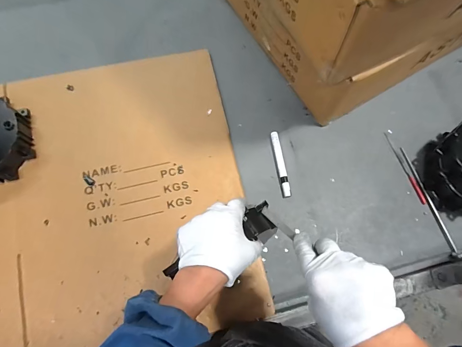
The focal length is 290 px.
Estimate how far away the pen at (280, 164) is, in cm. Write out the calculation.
Edges: (273, 131), (287, 198)
True size across the view: about 14.4 cm
Size in the image = sqrt((287 - 273)^2 + (198 - 131)^2) = 68 px
Distance from the camera = focal length * true size / size in the image = 290 * 14.4 / 68 = 61.4 cm
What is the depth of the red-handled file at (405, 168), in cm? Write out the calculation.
Edges: (386, 132), (426, 205)
True size across the view: about 18.2 cm
Size in the image = sqrt((426 - 386)^2 + (205 - 132)^2) = 83 px
Distance from the camera = focal length * true size / size in the image = 290 * 18.2 / 83 = 63.6 cm
